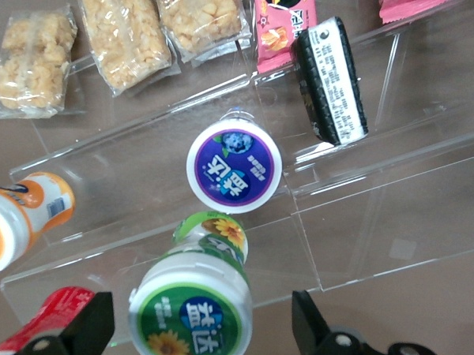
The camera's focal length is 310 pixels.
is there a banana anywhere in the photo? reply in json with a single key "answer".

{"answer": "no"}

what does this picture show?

a top-down view of small bottles and wrapped snacks on and around clear plastic trays, with dark gripper fingers at the bottom edge.

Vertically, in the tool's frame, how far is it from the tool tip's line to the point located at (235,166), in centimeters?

6.4 cm up

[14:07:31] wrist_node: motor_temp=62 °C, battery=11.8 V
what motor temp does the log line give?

62 °C

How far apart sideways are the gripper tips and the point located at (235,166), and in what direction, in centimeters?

1.5 cm right

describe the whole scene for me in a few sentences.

several small containers with colourful labels sit on clear plastic trays over a brownish-grey surface. along the top are crumbly pale snacks in clear wrappers, plus some pink packs and a black one with a white barcode label. two dark gripper fingers poke in from the bottom, near a red item on the left.

